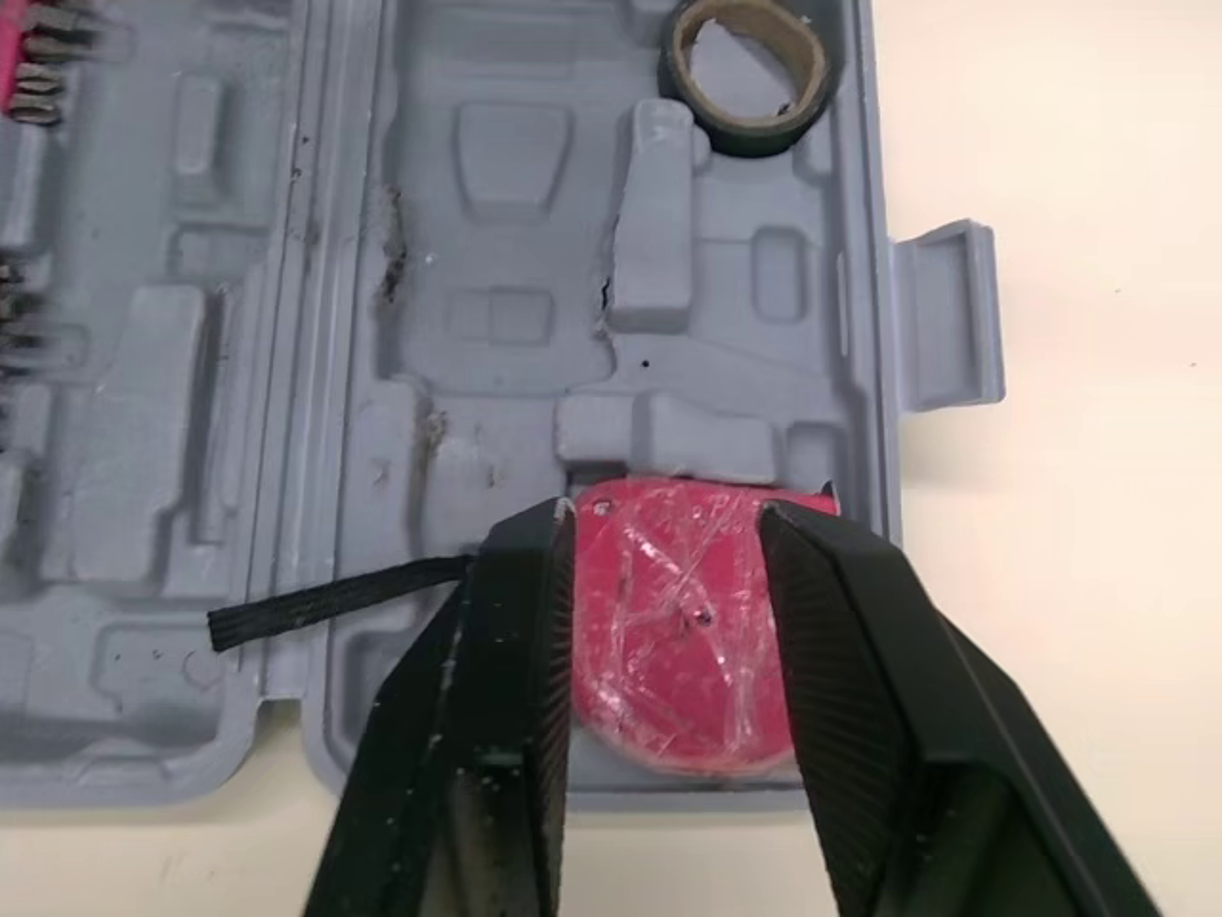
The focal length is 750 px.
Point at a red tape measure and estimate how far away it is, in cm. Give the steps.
Position in the image: (678, 631)
Endpoints: (681, 773), (709, 482)
Span in pixels = √((709 - 681)² + (773 - 482)²) = 292 px
Physical span ≈ 5.7 cm
Depth = focal length × physical span / span in pixels = 750 × 5.7 / 292 = 14.6 cm
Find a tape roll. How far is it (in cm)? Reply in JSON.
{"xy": [753, 128], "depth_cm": 17.4}
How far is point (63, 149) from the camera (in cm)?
16.7
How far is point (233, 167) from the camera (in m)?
0.172
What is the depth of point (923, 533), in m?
0.179
